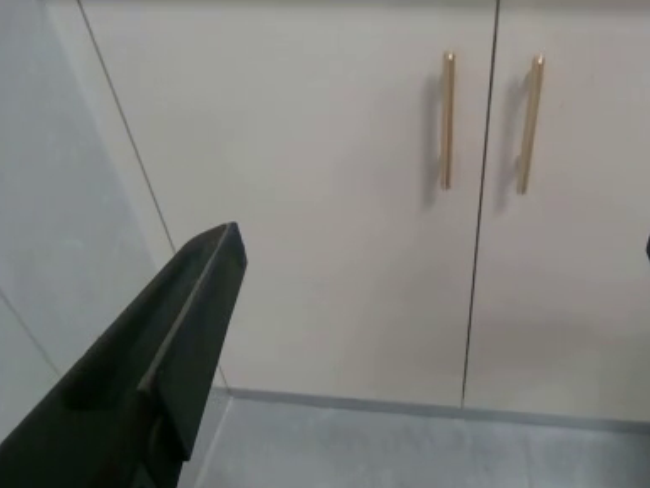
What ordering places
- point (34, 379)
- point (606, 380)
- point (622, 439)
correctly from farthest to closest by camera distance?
point (622, 439), point (606, 380), point (34, 379)

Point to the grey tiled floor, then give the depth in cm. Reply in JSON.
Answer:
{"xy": [427, 477], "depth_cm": 88.9}

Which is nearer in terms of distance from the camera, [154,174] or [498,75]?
[498,75]

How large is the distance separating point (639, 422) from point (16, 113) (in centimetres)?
99.2

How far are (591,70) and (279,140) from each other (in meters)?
0.32

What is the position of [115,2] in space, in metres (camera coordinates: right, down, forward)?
(-0.190, -0.223, 0.543)

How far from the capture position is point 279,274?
0.74 m

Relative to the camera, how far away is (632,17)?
1.438ft

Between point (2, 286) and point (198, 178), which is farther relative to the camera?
point (198, 178)

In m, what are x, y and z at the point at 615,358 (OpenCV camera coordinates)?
(0.410, 0.163, 0.718)

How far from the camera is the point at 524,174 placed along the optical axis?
535 millimetres

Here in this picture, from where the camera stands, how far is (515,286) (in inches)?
26.34

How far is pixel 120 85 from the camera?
1.973ft

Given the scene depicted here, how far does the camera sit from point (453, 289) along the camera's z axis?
0.70 m

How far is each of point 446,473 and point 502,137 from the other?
607 mm

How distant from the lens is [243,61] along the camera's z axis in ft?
1.81

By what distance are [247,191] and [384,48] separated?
239 mm

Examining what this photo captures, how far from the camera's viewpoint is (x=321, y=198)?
2.109 ft
